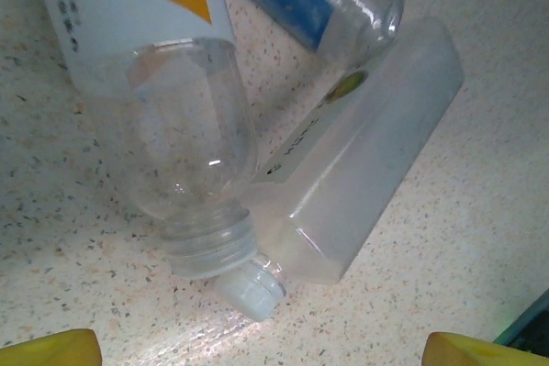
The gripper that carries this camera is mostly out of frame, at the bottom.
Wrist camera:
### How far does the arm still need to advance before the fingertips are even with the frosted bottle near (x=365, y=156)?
About 10.7cm, forward only.

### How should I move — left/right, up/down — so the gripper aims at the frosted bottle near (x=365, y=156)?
It needs 5.2cm right and 2.0cm up.

